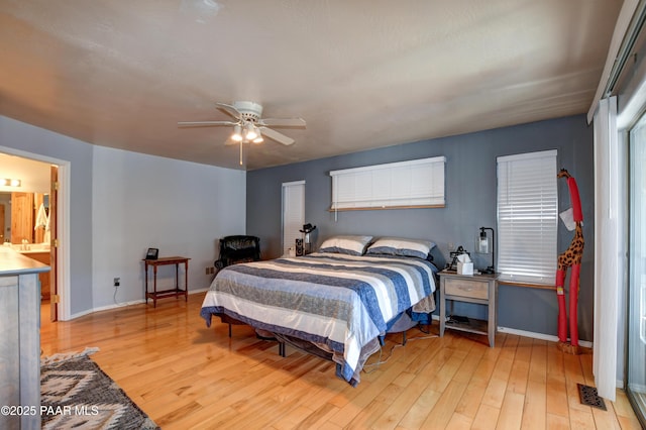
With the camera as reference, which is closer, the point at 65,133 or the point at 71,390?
the point at 71,390

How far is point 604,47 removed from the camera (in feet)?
6.48

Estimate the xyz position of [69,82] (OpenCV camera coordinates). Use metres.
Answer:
(-2.10, -1.10, 2.45)

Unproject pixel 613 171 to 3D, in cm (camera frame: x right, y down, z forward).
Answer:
(206, -31, 211)

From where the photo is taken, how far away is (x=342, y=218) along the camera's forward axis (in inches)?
199

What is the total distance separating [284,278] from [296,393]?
0.94 metres

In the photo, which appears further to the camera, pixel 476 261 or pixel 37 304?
pixel 476 261

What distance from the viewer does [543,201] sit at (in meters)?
3.35

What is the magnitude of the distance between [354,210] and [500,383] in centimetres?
301

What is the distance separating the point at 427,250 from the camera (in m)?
3.80

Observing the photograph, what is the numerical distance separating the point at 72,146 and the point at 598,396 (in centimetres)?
623

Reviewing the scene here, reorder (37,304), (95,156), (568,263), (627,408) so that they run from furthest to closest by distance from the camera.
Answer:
(95,156), (568,263), (627,408), (37,304)

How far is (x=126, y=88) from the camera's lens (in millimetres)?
2559

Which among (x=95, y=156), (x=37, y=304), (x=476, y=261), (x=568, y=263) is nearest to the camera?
(x=37, y=304)

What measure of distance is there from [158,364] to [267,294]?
3.90 ft

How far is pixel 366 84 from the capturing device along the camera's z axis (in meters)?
2.53

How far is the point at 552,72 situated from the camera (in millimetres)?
2322

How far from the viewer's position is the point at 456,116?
327 centimetres

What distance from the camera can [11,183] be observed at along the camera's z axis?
17.3 feet

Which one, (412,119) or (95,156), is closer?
(412,119)

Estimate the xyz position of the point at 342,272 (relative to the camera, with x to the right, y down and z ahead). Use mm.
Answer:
(195, 565, 2939)

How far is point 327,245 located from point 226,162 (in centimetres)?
260

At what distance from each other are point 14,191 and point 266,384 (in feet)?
20.2
